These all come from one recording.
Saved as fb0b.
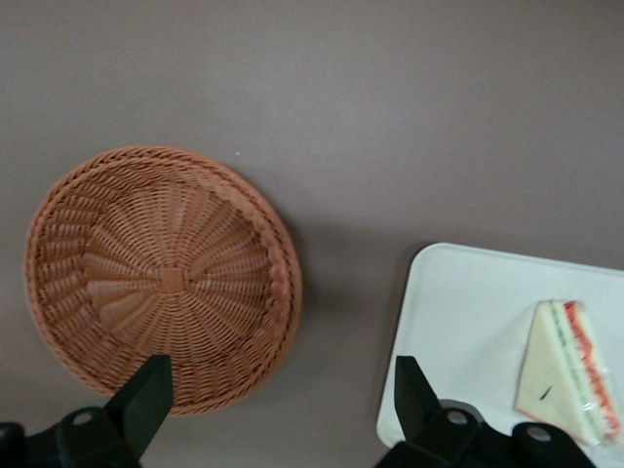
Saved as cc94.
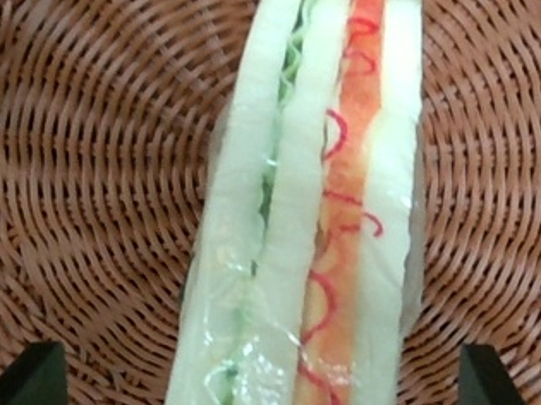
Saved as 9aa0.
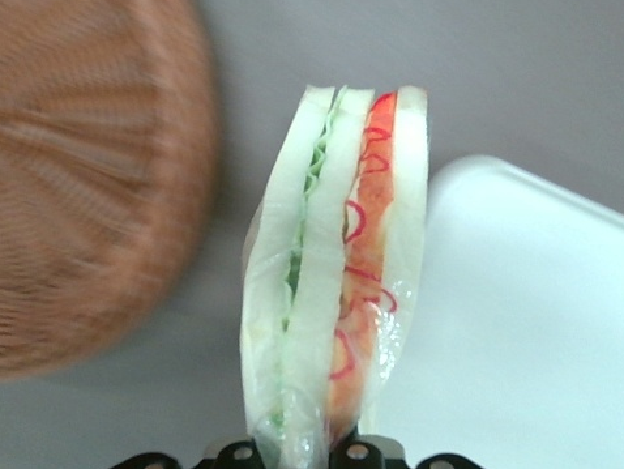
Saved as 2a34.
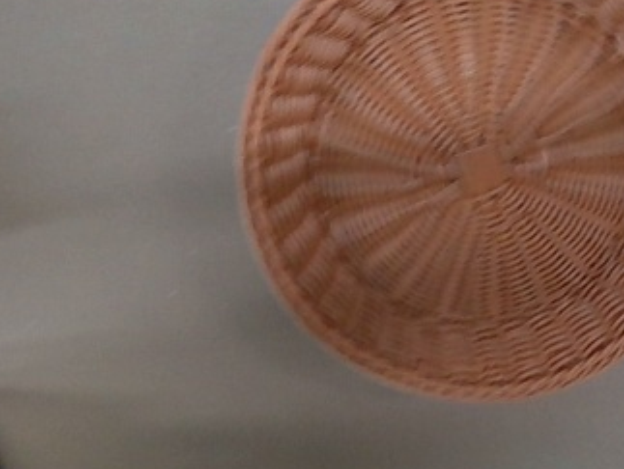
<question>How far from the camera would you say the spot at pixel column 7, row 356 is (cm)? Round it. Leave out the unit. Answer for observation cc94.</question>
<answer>25</answer>
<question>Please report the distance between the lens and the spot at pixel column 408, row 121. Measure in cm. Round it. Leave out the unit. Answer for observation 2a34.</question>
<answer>47</answer>
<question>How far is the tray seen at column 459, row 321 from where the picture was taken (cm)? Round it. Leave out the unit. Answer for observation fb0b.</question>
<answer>44</answer>
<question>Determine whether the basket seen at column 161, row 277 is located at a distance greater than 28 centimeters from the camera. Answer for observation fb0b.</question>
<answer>yes</answer>
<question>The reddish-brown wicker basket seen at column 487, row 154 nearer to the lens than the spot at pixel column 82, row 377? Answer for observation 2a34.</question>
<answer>yes</answer>
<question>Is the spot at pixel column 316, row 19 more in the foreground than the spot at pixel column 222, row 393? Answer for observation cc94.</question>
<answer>no</answer>
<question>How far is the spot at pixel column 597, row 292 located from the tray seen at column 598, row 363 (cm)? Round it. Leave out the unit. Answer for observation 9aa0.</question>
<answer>5</answer>
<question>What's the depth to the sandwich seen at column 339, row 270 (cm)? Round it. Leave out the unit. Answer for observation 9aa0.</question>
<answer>14</answer>
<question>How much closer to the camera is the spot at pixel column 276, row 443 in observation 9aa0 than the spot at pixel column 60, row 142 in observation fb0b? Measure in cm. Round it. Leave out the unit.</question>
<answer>30</answer>
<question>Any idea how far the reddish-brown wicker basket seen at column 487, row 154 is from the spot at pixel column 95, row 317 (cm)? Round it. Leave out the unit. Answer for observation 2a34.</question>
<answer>30</answer>
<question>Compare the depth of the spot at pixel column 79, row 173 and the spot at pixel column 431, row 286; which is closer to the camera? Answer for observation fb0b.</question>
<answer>spot at pixel column 79, row 173</answer>
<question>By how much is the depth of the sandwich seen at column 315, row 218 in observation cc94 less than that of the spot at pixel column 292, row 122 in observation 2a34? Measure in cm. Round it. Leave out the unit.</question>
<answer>30</answer>
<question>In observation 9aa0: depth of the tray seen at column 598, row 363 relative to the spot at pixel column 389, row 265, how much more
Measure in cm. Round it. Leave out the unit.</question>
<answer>18</answer>
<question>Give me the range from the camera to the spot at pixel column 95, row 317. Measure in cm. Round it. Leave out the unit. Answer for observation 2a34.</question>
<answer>56</answer>
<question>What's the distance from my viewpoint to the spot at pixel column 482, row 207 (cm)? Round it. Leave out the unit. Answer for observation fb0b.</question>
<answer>42</answer>
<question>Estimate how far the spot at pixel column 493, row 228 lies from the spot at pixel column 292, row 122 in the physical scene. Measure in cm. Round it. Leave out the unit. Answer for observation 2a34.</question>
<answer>14</answer>
